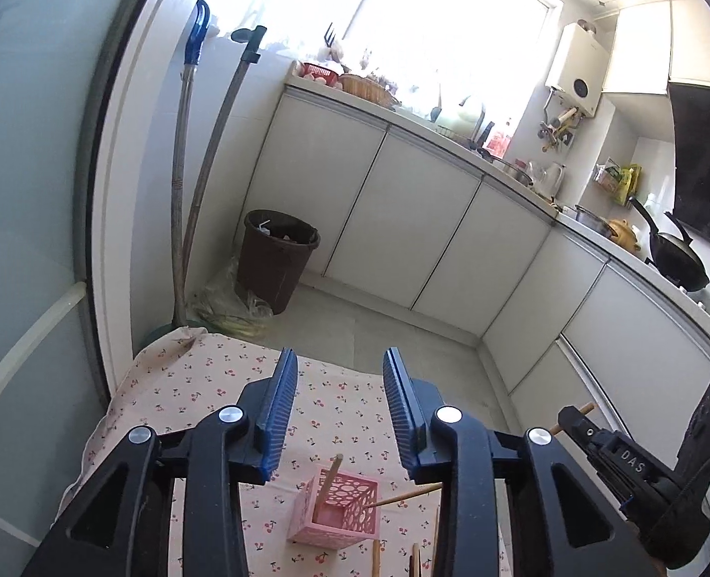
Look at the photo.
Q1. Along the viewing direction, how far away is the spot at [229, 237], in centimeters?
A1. 107.4 centimeters

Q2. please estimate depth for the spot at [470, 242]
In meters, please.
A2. 1.175 meters

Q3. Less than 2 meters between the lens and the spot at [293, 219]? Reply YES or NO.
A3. YES

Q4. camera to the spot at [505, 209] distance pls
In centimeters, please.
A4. 110.3 centimeters

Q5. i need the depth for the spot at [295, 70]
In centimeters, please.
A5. 88.3 centimeters

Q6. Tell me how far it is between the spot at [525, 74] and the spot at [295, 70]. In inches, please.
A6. 54.0 inches

